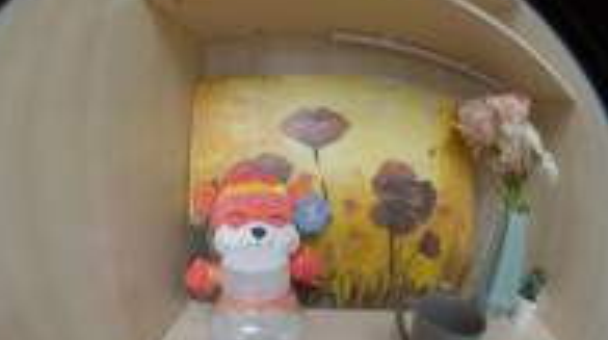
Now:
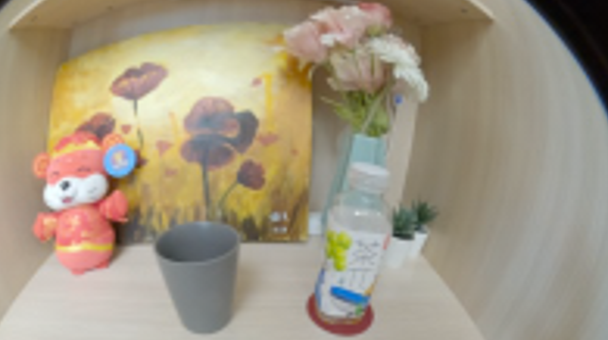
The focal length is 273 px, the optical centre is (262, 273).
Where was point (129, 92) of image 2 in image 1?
[308, 137]
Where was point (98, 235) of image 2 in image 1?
[284, 296]
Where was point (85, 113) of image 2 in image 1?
[248, 149]
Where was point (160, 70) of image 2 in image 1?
[341, 120]
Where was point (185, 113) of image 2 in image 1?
[372, 174]
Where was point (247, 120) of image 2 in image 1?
[428, 190]
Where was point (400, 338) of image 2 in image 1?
out of view
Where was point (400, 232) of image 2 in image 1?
[530, 296]
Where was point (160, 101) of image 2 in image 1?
[345, 155]
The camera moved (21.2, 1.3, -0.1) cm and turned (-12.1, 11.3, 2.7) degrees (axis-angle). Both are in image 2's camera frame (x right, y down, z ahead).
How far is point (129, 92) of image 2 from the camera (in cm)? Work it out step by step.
Match in image 1: (308, 137)
Lens distortion: too large to triangulate
Estimated depth ≈ 34.1 cm
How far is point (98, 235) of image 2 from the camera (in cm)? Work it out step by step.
Match in image 1: (284, 296)
Lens distortion: too large to triangulate
Estimated depth ≈ 36.2 cm
